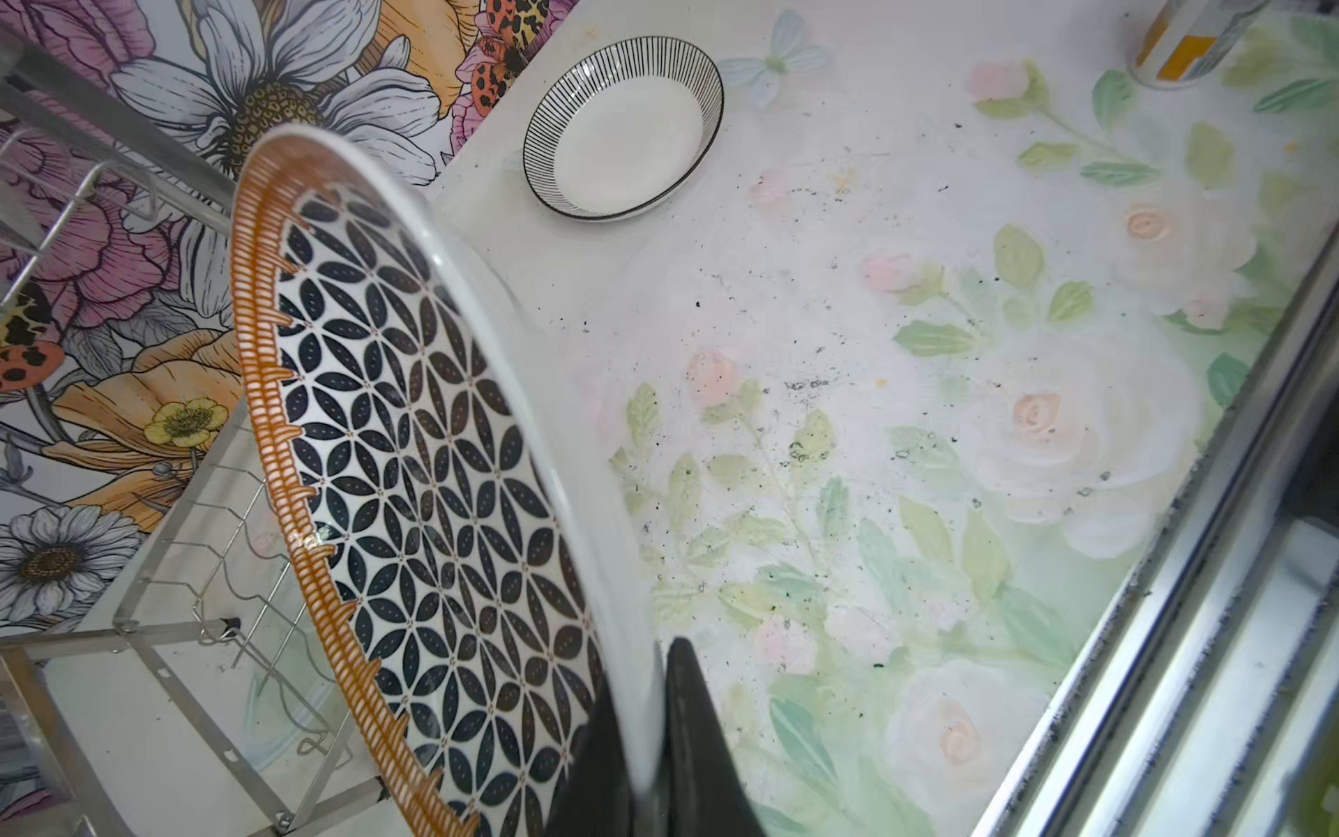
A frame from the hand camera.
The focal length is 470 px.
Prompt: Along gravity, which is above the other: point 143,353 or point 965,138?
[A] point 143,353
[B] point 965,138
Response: [A] point 143,353

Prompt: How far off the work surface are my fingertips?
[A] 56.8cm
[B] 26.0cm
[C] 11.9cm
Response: [B] 26.0cm

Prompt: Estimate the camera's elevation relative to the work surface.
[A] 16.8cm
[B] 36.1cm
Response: [B] 36.1cm

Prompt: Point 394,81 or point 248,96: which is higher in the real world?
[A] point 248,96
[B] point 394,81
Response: [A] point 248,96

